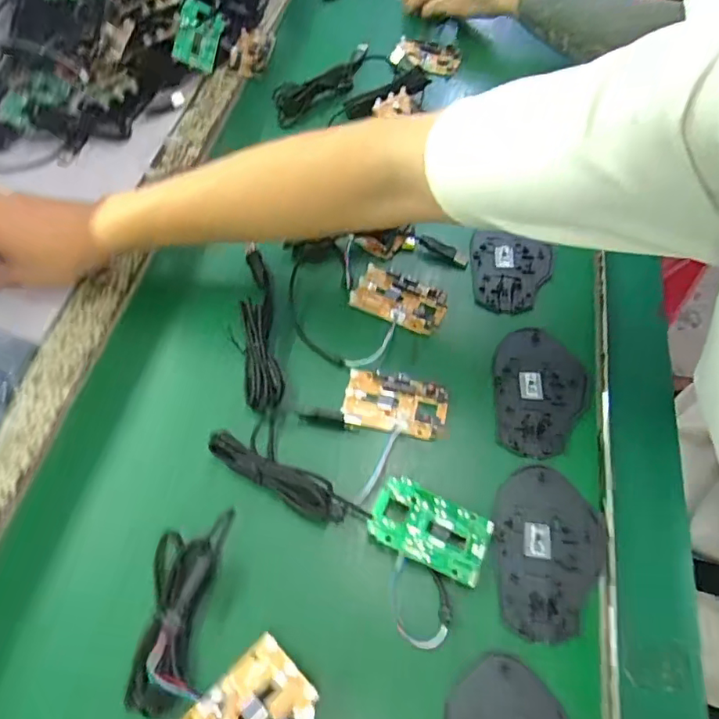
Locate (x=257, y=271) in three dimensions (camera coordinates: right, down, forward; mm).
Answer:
(-90, -79, 481)

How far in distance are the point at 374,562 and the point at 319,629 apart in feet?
0.195

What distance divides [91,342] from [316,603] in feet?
0.906

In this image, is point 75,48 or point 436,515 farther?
point 75,48

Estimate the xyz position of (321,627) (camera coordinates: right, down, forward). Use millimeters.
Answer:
(-26, 186, 378)

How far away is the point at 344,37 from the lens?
0.852 meters

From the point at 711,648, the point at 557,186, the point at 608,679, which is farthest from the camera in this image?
the point at 711,648

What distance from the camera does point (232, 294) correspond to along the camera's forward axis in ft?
1.610

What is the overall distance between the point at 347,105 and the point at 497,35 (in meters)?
0.236

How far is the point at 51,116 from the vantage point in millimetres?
594

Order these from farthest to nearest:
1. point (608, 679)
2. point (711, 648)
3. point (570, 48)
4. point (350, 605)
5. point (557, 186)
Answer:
point (570, 48) → point (711, 648) → point (350, 605) → point (608, 679) → point (557, 186)

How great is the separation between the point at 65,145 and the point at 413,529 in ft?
1.772

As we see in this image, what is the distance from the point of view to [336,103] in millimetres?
601

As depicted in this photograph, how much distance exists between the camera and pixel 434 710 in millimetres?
351

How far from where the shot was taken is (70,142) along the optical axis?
23.02 inches

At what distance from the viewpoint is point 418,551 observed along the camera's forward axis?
0.355 metres

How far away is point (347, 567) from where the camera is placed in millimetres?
403

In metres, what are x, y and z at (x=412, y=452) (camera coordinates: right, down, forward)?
(0.043, 0.075, 0.432)

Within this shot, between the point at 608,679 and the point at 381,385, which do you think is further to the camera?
the point at 381,385

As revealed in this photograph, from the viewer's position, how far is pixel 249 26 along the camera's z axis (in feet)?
2.273

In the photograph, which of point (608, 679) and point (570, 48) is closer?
point (608, 679)

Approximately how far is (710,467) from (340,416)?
14.23 inches

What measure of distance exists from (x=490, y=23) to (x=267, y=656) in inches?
27.92
